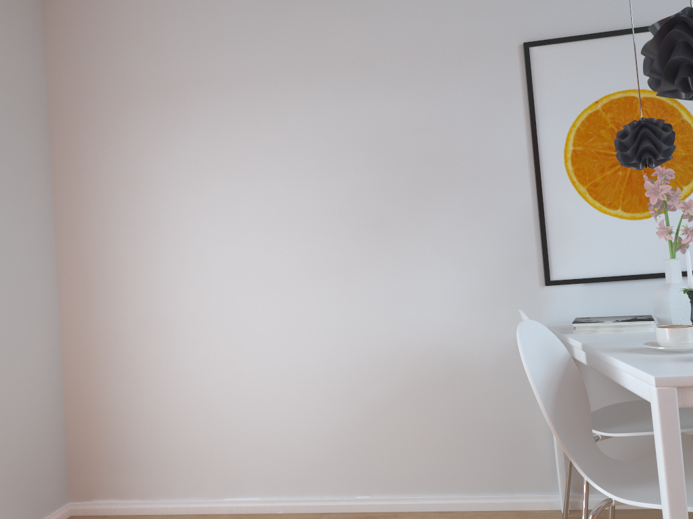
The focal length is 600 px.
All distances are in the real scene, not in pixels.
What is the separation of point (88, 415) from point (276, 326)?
102cm

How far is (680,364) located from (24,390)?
251cm

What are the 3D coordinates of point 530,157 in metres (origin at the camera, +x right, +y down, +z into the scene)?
(0.87, -0.41, 2.58)

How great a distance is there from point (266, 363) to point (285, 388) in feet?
0.46

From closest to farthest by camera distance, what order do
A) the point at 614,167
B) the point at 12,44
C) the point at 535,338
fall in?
1. the point at 535,338
2. the point at 614,167
3. the point at 12,44

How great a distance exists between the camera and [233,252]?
278 centimetres

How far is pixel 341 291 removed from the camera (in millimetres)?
2695

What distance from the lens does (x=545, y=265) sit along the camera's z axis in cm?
254

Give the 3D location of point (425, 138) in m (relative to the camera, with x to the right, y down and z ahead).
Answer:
(0.43, -0.51, 2.66)

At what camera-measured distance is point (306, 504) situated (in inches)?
105

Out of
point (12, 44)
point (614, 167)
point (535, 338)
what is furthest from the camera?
point (12, 44)

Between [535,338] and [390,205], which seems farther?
[390,205]

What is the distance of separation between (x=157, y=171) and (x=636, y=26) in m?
2.21

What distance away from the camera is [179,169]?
284cm

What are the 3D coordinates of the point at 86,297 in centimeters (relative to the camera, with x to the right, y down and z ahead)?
(-117, 21, 290)

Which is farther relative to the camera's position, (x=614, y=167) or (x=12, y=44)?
(x=12, y=44)

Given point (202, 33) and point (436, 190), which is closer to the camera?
point (436, 190)

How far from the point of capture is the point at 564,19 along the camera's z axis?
101 inches

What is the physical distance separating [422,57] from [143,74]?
1.33 metres

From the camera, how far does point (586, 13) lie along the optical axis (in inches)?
101

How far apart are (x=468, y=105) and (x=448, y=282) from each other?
0.78 meters

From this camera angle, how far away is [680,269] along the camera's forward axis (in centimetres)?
210

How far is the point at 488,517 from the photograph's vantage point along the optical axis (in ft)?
8.12
